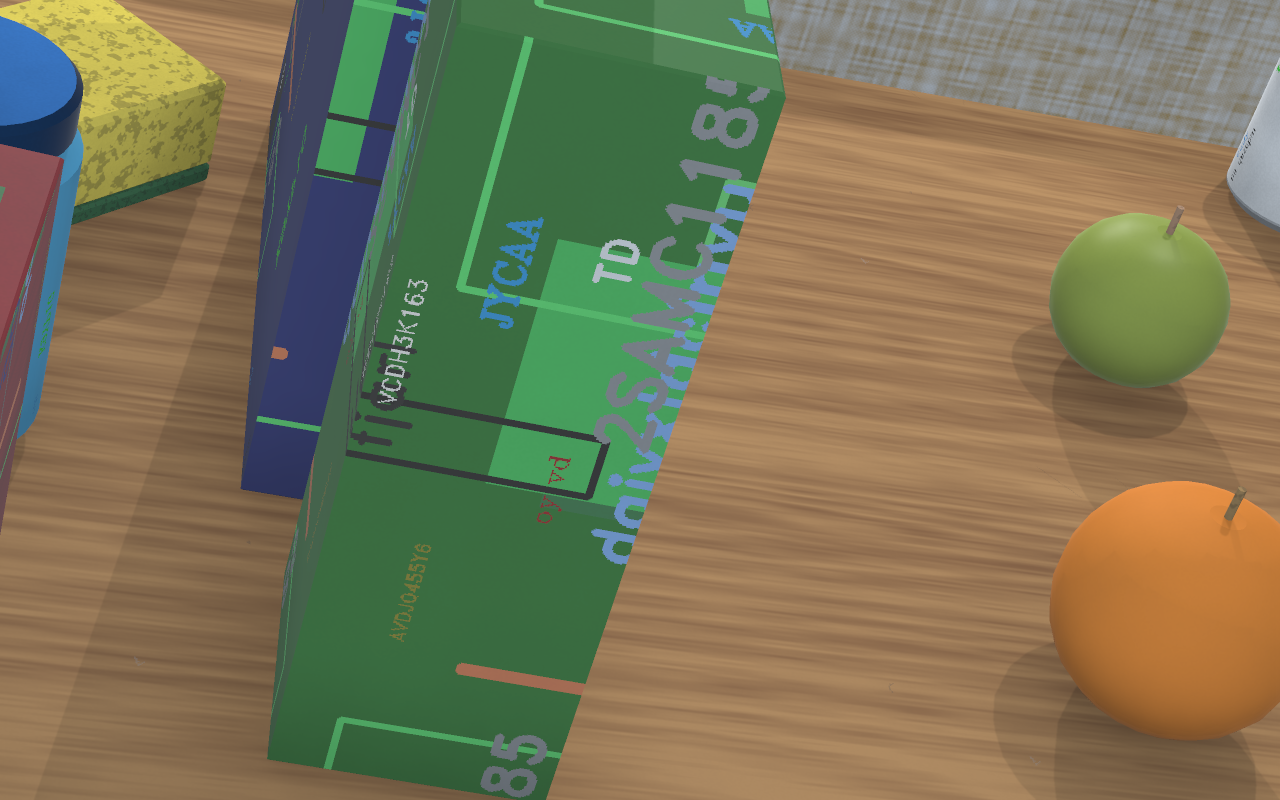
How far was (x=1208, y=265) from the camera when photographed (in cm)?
89.7

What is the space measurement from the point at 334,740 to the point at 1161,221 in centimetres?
37.3

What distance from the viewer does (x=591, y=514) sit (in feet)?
2.065

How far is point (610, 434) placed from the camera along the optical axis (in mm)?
616

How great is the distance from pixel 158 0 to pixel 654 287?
420mm

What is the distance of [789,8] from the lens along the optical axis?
4.548 feet

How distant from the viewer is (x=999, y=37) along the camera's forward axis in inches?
55.61

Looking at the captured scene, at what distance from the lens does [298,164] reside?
2.465ft

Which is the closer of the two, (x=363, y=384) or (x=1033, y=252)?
(x=363, y=384)

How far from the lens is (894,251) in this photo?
0.955 metres

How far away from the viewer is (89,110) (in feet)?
2.680

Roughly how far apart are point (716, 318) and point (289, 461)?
0.627 feet

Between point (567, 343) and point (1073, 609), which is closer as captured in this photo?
point (567, 343)

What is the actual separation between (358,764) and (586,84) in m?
0.199

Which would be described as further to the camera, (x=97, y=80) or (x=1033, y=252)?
(x=1033, y=252)

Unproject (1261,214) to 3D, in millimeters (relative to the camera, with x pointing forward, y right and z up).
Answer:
(1041, 237, 71)

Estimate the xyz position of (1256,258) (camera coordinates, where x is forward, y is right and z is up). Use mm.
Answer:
(1023, 231, 53)

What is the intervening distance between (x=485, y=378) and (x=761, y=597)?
194mm

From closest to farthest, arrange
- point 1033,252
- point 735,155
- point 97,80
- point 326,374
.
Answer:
point 735,155 < point 326,374 < point 97,80 < point 1033,252

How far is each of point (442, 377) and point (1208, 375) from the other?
415 millimetres

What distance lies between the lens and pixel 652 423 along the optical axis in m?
0.615

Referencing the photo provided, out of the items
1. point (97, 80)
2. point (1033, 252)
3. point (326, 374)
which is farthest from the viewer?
point (1033, 252)

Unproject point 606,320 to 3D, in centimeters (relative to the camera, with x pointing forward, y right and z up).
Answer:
(59.8, -0.7, 1.7)
